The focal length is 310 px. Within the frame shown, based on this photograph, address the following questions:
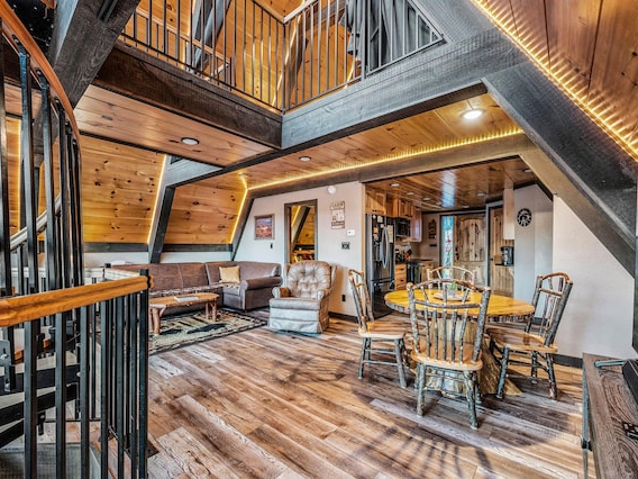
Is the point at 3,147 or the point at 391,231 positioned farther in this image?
the point at 391,231

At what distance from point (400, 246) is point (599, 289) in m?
3.53

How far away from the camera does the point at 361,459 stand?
5.82 ft

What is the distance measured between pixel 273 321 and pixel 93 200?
318 cm

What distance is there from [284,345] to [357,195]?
8.02 feet

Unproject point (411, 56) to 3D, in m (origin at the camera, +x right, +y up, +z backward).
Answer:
(0.65, 1.29, -2.22)

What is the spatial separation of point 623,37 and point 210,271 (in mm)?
6115

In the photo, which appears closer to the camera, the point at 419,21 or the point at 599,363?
the point at 599,363

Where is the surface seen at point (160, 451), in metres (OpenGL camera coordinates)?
(-0.94, -1.25, -1.80)

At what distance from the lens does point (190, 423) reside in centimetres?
208

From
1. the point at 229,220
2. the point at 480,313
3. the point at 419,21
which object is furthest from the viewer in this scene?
the point at 229,220

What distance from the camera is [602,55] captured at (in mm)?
1217

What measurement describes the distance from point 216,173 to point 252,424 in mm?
3243

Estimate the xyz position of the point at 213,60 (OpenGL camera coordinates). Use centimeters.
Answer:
(-95, 161, -277)

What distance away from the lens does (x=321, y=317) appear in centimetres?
422

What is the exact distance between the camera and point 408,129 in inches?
123

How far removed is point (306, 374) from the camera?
9.38 feet

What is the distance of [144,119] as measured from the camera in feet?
8.38

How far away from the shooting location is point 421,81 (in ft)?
6.91

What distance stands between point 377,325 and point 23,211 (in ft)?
10.7

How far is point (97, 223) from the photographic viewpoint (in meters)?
4.78

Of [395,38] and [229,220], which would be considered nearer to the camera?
[395,38]

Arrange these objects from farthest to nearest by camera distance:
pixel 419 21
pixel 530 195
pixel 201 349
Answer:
pixel 530 195, pixel 201 349, pixel 419 21
